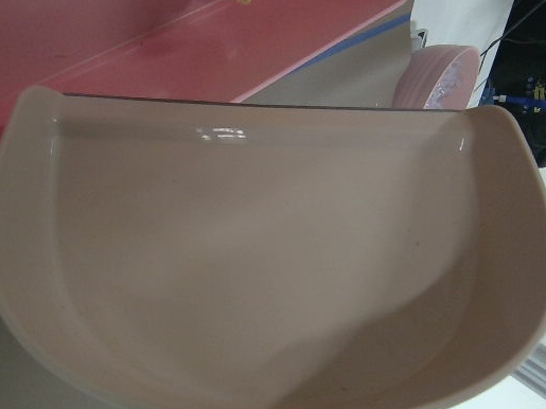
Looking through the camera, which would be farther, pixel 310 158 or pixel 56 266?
pixel 310 158

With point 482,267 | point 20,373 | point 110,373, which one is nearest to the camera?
point 110,373

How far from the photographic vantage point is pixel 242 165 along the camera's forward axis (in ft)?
0.79

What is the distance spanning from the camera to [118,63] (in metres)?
0.33

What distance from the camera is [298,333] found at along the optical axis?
0.689 ft

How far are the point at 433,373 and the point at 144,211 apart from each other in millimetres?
140

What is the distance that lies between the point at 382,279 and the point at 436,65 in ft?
1.83

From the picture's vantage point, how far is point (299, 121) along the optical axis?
0.25m

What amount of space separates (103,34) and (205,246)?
0.568 ft

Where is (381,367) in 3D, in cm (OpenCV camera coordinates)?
(4.4, 6.7, 20.3)

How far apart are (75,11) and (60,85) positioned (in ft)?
0.15

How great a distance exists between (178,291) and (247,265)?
0.03m

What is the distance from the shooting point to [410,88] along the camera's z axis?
70.6cm

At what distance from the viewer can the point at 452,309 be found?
0.22 meters

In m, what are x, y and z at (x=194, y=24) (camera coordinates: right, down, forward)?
(-0.057, -0.131, 0.360)

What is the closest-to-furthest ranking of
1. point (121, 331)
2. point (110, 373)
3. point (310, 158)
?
point (110, 373) < point (121, 331) < point (310, 158)

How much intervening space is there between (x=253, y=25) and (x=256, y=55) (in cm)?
3.6

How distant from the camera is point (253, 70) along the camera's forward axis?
1.086ft

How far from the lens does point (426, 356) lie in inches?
8.10

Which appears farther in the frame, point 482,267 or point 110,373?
point 482,267

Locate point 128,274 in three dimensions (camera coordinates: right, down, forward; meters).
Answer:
(-0.063, 0.031, 0.213)

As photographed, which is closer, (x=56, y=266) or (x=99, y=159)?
(x=56, y=266)

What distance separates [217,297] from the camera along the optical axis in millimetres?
214
